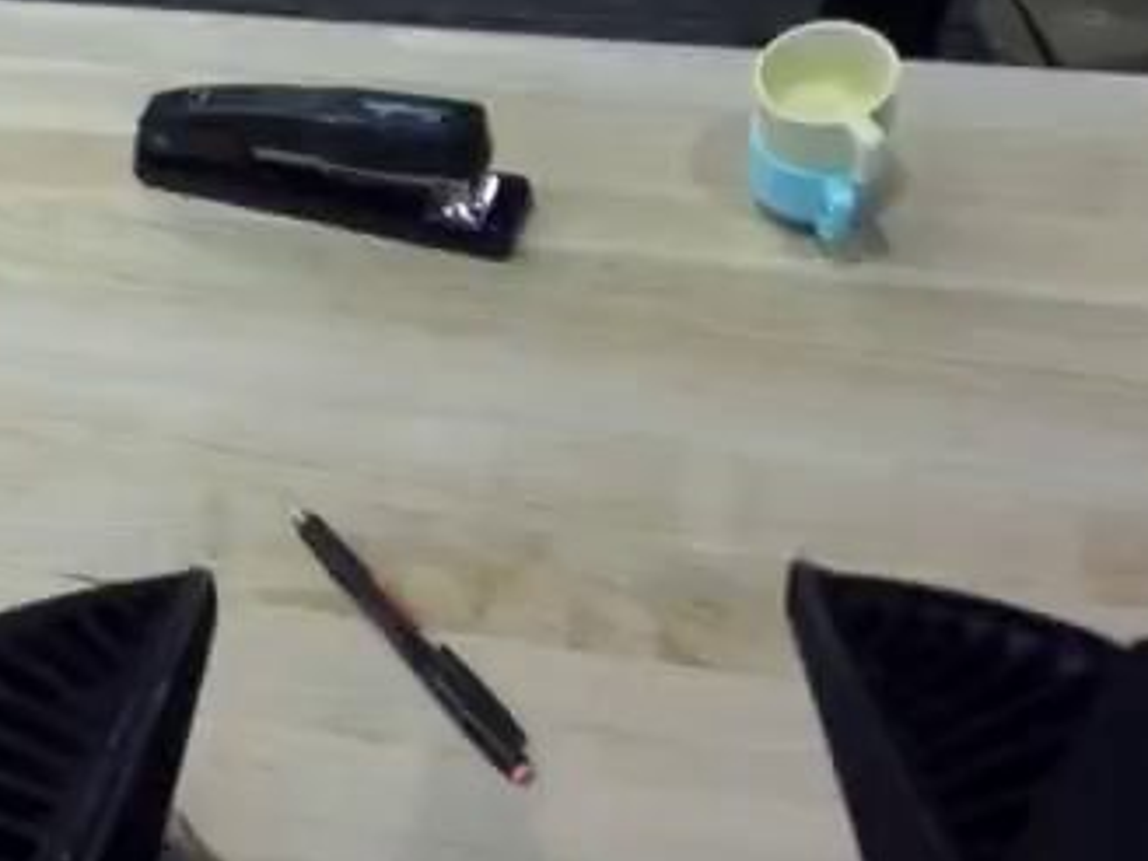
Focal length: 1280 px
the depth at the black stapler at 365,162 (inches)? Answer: ~21.4 inches
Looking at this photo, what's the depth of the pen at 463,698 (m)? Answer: ~0.453 metres
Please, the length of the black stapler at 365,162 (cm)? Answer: ~17.5 centimetres
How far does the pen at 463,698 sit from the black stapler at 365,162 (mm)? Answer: ~235 millimetres
